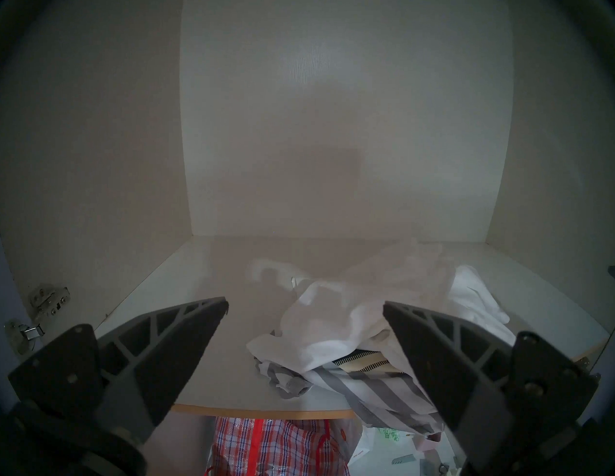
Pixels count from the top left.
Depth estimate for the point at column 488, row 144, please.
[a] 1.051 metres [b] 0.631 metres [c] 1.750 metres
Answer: b
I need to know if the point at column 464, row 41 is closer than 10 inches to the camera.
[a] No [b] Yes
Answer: a
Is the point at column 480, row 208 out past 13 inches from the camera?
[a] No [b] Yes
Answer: b
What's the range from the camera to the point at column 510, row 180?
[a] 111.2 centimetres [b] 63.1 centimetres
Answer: b
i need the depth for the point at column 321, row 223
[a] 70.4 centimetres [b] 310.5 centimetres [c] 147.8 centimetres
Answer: a
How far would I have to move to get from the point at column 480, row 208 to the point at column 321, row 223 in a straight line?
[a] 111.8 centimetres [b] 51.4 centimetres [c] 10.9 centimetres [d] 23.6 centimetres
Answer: b
